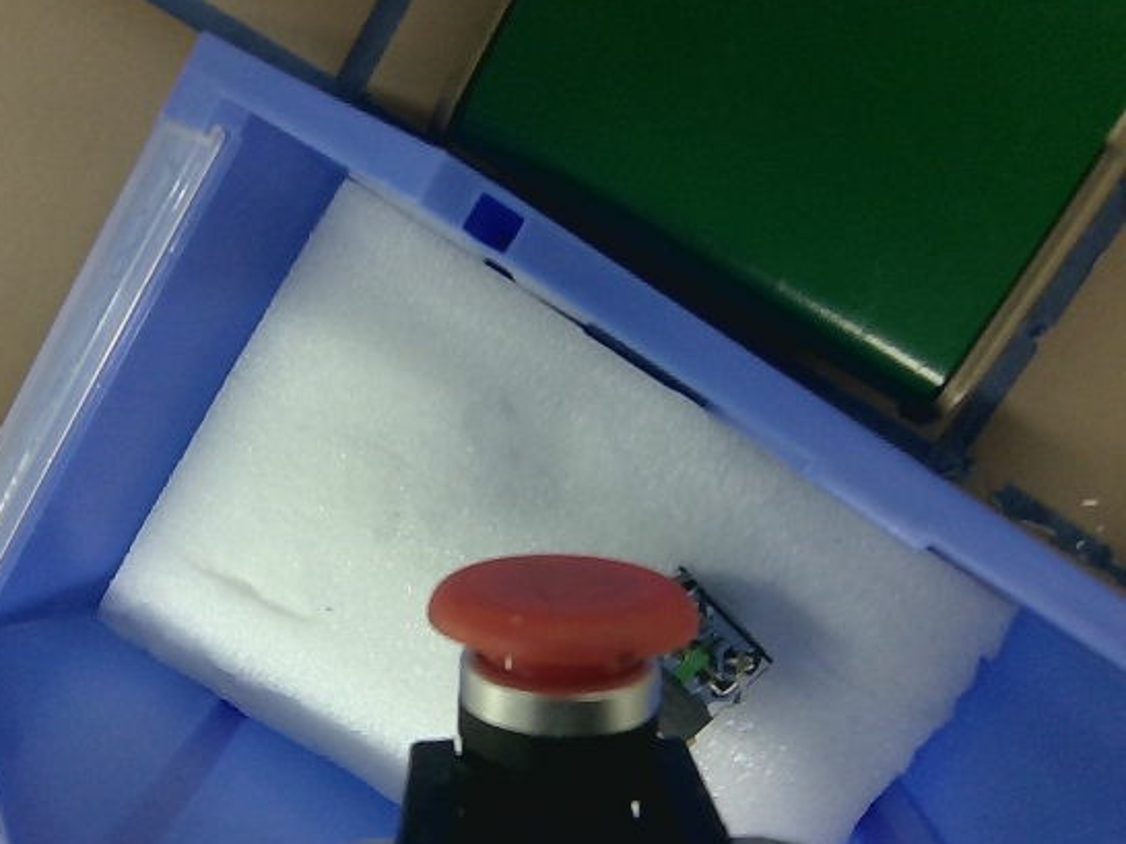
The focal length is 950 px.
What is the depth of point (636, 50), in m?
0.256
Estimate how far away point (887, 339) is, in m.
0.261
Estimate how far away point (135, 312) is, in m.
0.280
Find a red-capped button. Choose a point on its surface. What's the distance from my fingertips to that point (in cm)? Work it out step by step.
Where the fingertips would meet: at (545, 800), depth ≈ 16.0 cm
Red-capped button: at (551, 620), depth ≈ 14.4 cm
Ahead = object depth - fingertip depth = 14.4 - 16.0 = -1.6 cm
Right of the fingertips ≈ 0.0 cm
Down from the fingertips ≈ -3.3 cm
Straight-line distance = √(ahead² + right² + down²) = √((-1.6)² + 0.0² + (-3.3)²) = 3.7 cm
